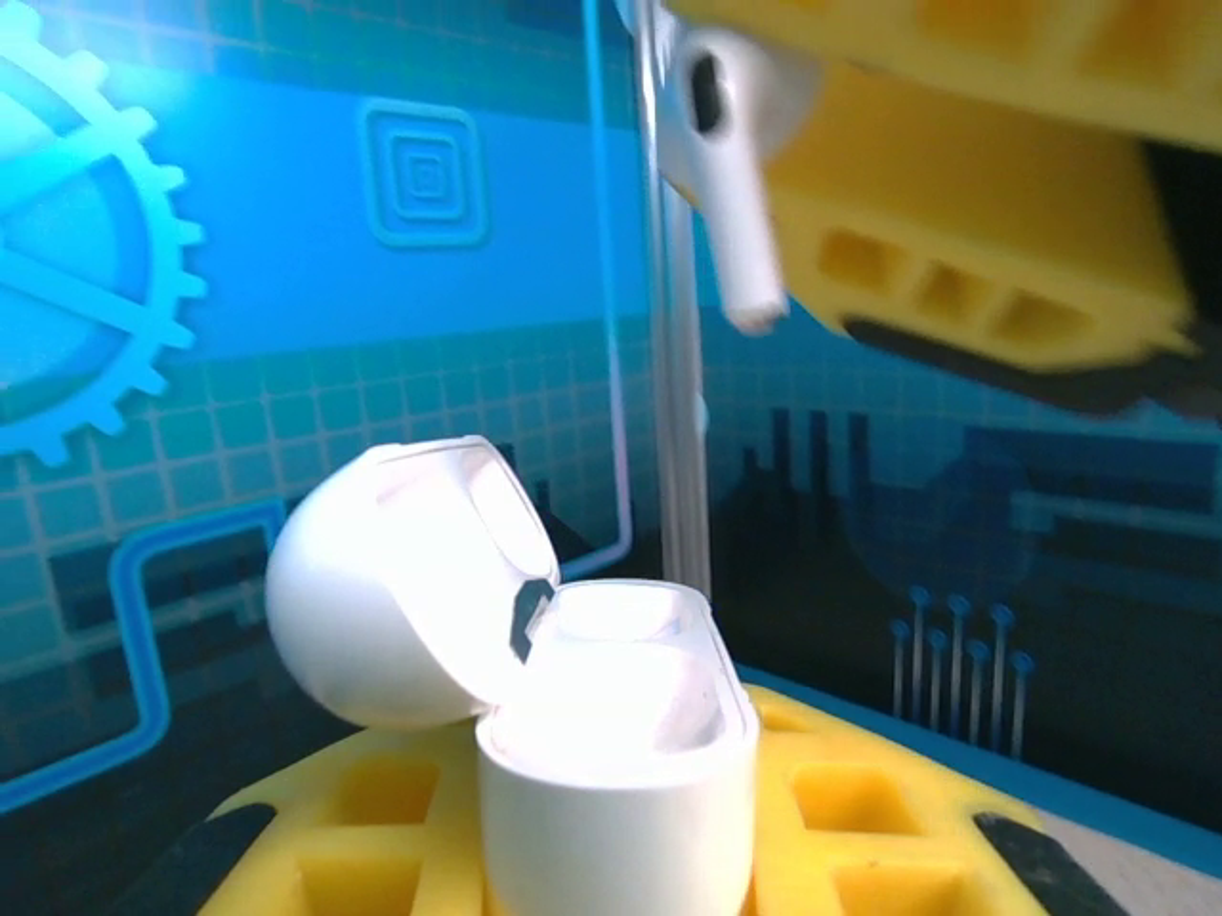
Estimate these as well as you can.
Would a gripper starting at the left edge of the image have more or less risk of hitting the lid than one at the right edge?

more

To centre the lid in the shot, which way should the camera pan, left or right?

left

